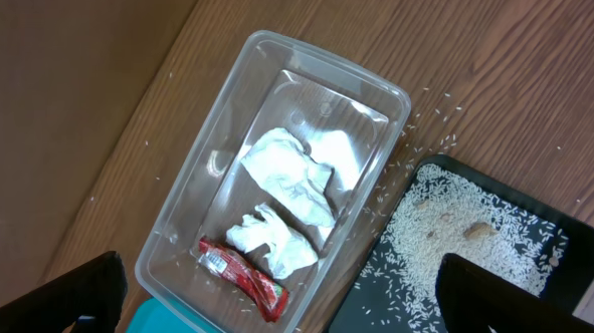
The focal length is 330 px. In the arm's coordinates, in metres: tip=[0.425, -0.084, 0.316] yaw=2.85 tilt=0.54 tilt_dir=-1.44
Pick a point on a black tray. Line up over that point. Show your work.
Black tray: pixel (564, 274)
Spot straight below the gripper: (342, 195)
Error right in the image ≈ 0.228 m
Error up in the image ≈ -0.075 m
Image right, in the arm's axes = (cos(yaw), sin(yaw)) = (cos(2.85), sin(2.85)) = (-0.958, 0.287)
Image up, in the arm's axes = (-sin(yaw), cos(yaw)) = (-0.287, -0.958)
Move = error right × image right + error up × image up = 0.228 × (-0.958, 0.287) + (-0.075) × (-0.287, -0.958) = (-0.197, 0.137) m
Goal = tip + move = (0.425, -0.084) + (-0.197, 0.137) = (0.228, 0.053) m
Distance to move = √((-0.197)² + 0.137²) = 0.240 m
Lined up before the move (within 0.02 m)? 0.240 ≥ 0.02, so no
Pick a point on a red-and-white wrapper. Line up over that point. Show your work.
Red-and-white wrapper: pixel (244, 277)
Spot straight below the gripper: (342, 195)
Error right in the image ≈ -0.122 m
Error up in the image ≈ -0.105 m
Image right, in the arm's axes = (cos(yaw), sin(yaw)) = (cos(2.85), sin(2.85)) = (-0.958, 0.287)
Image up, in the arm's axes = (-sin(yaw), cos(yaw)) = (-0.287, -0.958)
Move = error right × image right + error up × image up = -0.122 × (-0.958, 0.287) + (-0.105) × (-0.287, -0.958) = (0.147, 0.066) m
Goal = tip + move = (0.425, -0.084) + (0.147, 0.066) = (0.572, -0.018) m
Distance to move = √(0.147² + 0.066²) = 0.161 m
Lined up before the move (within 0.02 m)? 0.161 ≥ 0.02, so no
